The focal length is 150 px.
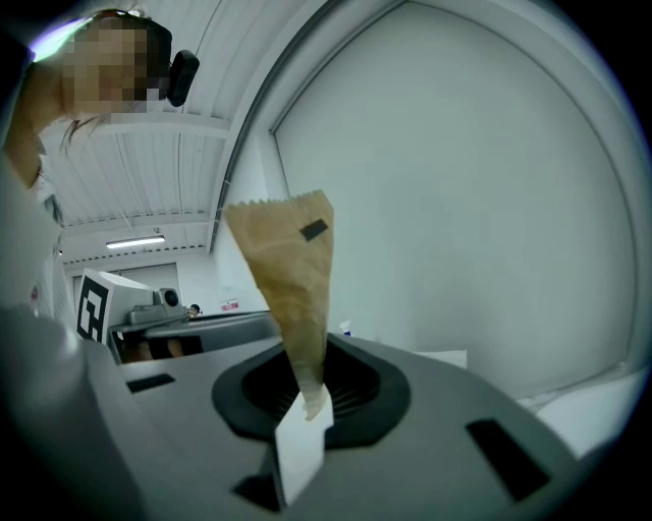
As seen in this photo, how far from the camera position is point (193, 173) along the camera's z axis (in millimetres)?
1540

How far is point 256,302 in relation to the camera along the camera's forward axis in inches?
53.45

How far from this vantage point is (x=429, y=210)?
1.507ft

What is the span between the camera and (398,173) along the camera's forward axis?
516 mm

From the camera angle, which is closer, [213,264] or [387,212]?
[387,212]

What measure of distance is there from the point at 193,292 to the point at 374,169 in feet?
15.514

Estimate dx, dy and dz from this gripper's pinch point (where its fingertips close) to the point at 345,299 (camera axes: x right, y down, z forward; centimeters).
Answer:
(12.5, 15.5, 66.6)

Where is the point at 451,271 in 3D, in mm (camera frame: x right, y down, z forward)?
(428, 39, 424)

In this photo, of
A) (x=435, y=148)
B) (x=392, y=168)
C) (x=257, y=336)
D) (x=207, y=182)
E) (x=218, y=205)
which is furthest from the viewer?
(x=218, y=205)

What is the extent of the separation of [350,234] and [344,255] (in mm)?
111

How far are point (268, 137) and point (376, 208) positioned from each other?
125.5 cm

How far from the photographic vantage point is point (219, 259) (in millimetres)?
2952

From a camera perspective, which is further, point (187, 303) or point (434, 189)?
point (187, 303)

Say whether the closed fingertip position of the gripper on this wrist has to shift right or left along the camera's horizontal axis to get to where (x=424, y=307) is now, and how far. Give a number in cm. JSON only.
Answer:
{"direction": "right", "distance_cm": 38.2}

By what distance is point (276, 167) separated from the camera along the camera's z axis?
3.570 feet

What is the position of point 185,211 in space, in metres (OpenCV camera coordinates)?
(-2.463, -0.871, 2.160)

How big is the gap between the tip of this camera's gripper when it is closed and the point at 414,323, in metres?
0.588

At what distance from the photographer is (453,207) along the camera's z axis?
39.9 cm

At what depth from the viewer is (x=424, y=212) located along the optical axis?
0.472 m

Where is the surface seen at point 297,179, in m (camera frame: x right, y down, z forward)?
(-0.171, -0.549, 0.980)

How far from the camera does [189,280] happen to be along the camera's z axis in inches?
131.65

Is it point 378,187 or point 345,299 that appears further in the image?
point 345,299

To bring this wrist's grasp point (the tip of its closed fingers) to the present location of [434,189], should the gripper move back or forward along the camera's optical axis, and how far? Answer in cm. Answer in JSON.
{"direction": "forward", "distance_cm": 32.9}

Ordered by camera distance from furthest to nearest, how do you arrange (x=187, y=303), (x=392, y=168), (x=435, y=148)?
(x=187, y=303) > (x=392, y=168) > (x=435, y=148)

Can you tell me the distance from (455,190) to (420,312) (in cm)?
44.9

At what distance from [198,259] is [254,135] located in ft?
13.040

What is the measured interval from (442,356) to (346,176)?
794 millimetres
